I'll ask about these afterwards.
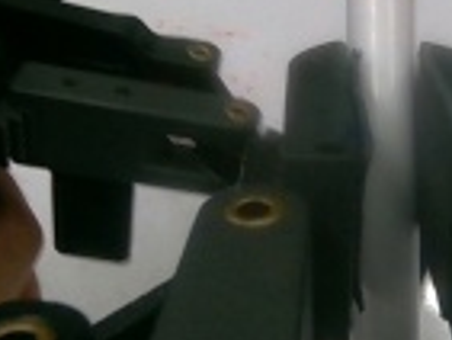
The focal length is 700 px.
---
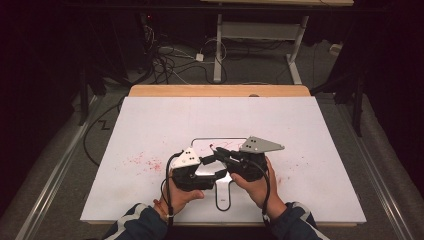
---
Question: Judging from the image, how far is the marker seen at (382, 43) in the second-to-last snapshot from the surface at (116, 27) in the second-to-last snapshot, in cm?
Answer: 7.7 centimeters

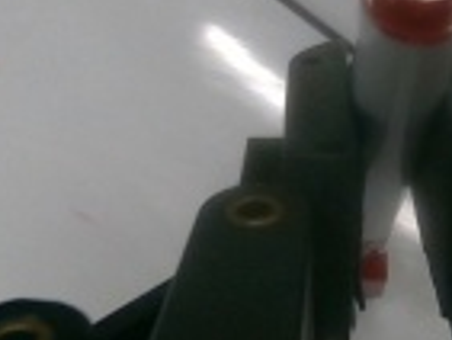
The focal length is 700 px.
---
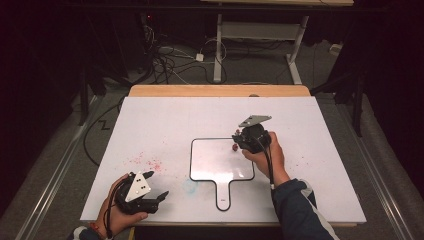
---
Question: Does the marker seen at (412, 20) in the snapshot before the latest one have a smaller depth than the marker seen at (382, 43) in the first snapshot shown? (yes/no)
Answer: Yes

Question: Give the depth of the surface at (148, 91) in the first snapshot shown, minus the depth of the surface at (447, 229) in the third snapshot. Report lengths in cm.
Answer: 6.3 centimeters

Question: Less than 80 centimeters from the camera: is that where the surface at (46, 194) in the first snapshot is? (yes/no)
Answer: Yes

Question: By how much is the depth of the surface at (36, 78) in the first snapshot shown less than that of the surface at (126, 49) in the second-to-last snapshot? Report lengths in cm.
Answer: 5.6 centimeters

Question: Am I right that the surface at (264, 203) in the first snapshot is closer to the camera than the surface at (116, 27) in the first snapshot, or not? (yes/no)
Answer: Yes

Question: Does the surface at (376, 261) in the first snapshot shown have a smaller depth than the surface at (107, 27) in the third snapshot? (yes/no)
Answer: Yes

